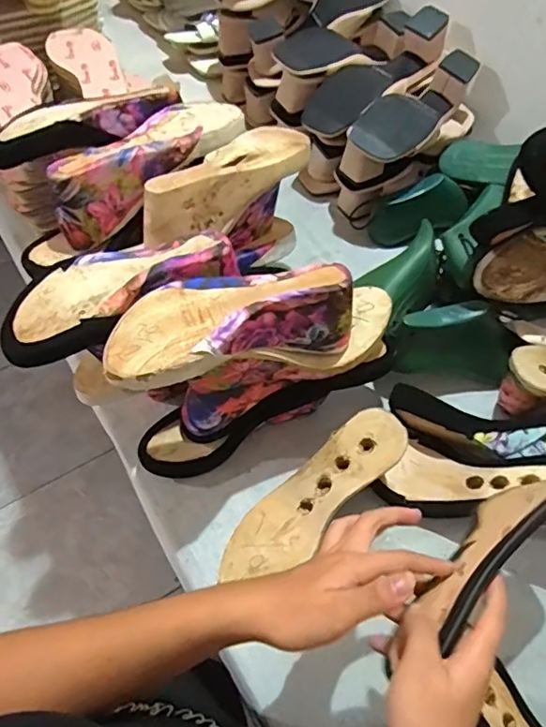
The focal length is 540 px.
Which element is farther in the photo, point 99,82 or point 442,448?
point 99,82

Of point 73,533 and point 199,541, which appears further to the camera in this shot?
point 73,533

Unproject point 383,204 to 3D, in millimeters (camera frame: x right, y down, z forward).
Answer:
(157, -227, 764)

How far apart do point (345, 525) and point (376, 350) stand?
222 millimetres

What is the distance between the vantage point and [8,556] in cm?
130.6

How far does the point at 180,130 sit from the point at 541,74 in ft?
1.60

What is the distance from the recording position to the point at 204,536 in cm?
57.0

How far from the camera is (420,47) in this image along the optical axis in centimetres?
80.0

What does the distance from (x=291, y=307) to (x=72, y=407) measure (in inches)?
50.99

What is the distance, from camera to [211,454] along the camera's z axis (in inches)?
23.84

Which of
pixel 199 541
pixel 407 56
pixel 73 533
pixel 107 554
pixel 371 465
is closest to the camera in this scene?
pixel 371 465

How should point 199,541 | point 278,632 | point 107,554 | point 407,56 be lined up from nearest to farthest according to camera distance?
point 278,632
point 199,541
point 407,56
point 107,554

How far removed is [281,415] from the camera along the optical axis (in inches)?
24.45

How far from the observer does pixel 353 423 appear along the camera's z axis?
527 millimetres

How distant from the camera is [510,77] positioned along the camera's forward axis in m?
0.76

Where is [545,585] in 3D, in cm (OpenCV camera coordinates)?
(27.6, 22.5, 54.4)

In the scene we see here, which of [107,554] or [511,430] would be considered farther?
[107,554]

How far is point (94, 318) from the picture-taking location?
44.7 cm

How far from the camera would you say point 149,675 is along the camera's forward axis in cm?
32.5

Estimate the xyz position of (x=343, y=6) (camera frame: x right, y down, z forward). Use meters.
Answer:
(0.115, -0.580, 0.868)

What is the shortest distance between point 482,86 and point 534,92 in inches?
4.10

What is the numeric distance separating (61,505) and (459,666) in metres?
1.26

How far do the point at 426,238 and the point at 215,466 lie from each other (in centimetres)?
39.9
